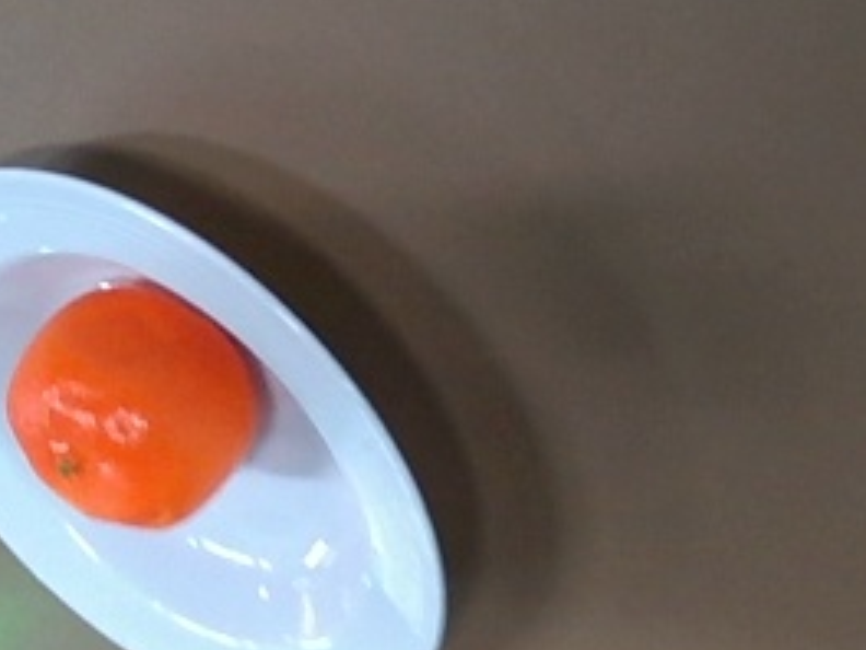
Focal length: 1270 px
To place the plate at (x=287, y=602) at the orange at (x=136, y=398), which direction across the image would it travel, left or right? Left
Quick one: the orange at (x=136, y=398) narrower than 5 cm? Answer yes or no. No
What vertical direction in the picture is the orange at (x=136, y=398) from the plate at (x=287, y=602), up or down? Up
